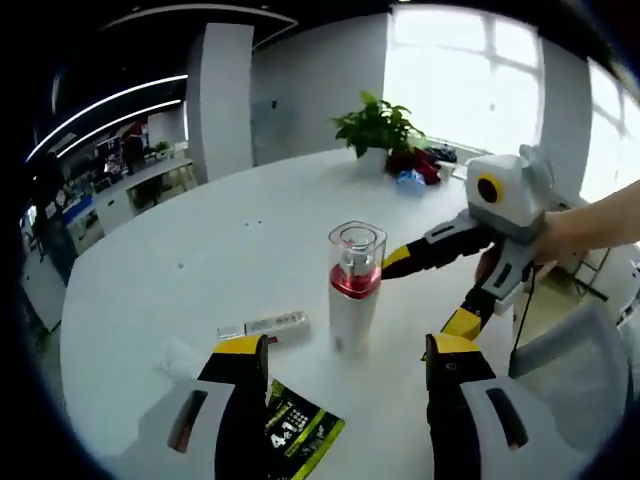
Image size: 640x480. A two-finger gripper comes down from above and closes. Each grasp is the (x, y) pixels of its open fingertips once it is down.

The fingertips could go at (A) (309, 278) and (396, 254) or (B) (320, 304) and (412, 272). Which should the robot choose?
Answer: A

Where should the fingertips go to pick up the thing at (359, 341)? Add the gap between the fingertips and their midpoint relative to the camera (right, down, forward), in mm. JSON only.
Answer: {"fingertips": [[316, 262], [395, 270]], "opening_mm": 65, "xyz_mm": [12, 17, 173]}

